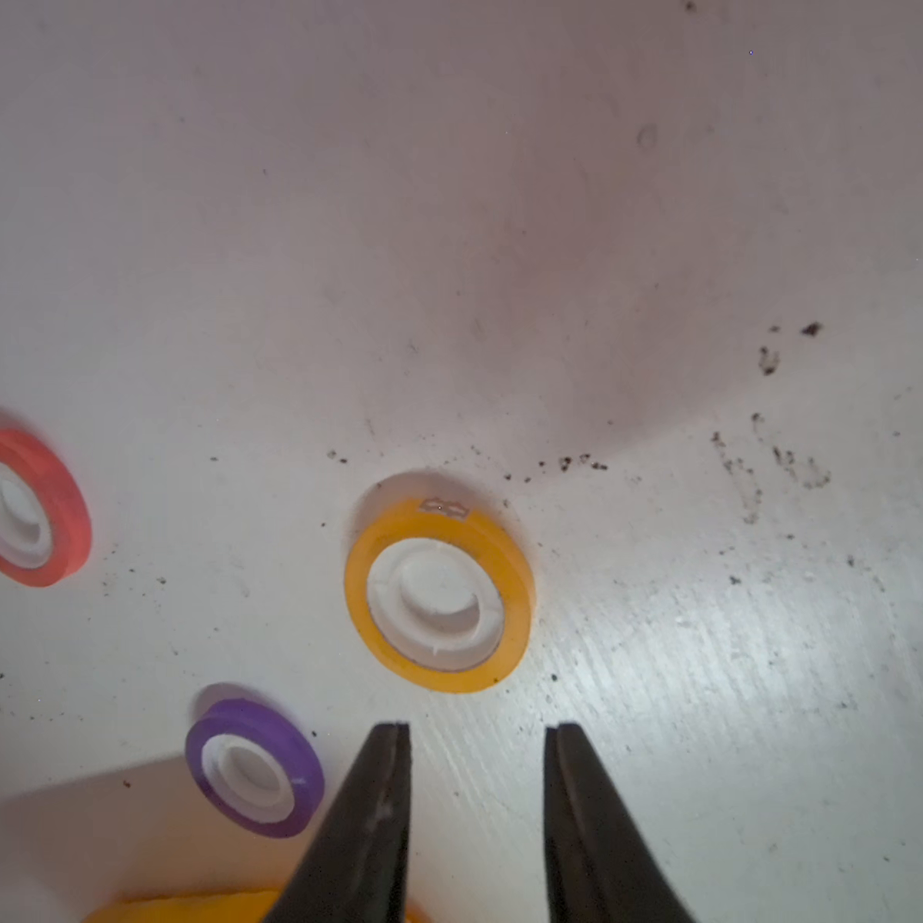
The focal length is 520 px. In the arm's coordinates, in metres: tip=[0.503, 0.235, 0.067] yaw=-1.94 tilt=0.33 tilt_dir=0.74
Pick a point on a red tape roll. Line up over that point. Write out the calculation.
Red tape roll: at (11, 488)
Where the gripper would land: (549, 601)
Gap right in the picture ~ -0.199 m
Gap up in the picture ~ 0.009 m
Picture right, in the arm's axes = (cos(yaw), sin(yaw)) = (cos(-1.94), sin(-1.94)) = (-0.361, -0.933)
Picture up, in the arm's axes = (-sin(yaw), cos(yaw)) = (0.933, -0.361)
Move = gap right * picture right + gap up * picture up = -0.199 * (-0.361, -0.933) + 0.009 * (0.933, -0.361) = (0.080, 0.182) m
Goal = tip + move = (0.503, 0.235) + (0.080, 0.182) = (0.583, 0.417) m
Distance to move = sqrt(0.080**2 + 0.182**2) = 0.199 m
Lined up before moving (within 0.02 m)? 0.199 >= 0.02, so no
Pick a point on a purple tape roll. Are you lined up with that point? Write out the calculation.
Purple tape roll: at (252, 761)
Where the gripper would land: (549, 601)
Gap right in the picture ~ -0.112 m
Gap up in the picture ~ -0.087 m
Picture right, in the arm's axes = (cos(yaw), sin(yaw)) = (cos(-1.94), sin(-1.94)) = (-0.361, -0.933)
Picture up, in the arm's axes = (-sin(yaw), cos(yaw)) = (0.933, -0.361)
Move = gap right * picture right + gap up * picture up = -0.112 * (-0.361, -0.933) + (-0.087) * (0.933, -0.361) = (-0.041, 0.136) m
Goal = tip + move = (0.503, 0.235) + (-0.041, 0.136) = (0.462, 0.371) m
Distance to move = sqrt((-0.041)**2 + 0.136**2) = 0.142 m
Lined up (within 0.02 m)? 0.142 >= 0.02, so no
